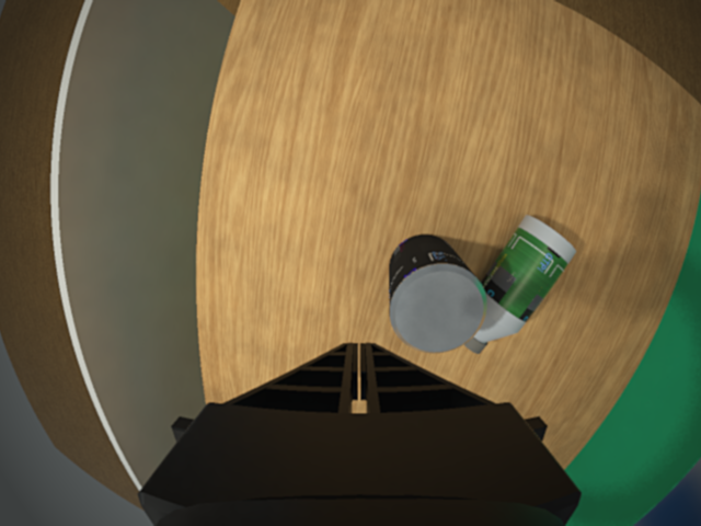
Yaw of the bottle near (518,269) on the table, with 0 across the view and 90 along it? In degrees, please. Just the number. 60
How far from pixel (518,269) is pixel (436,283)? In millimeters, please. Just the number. 103
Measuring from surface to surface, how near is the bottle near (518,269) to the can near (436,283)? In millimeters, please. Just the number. 15
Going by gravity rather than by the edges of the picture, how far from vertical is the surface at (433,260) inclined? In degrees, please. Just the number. 1
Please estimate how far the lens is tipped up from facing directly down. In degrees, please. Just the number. 18
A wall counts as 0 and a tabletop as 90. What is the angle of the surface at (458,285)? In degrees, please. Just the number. 90
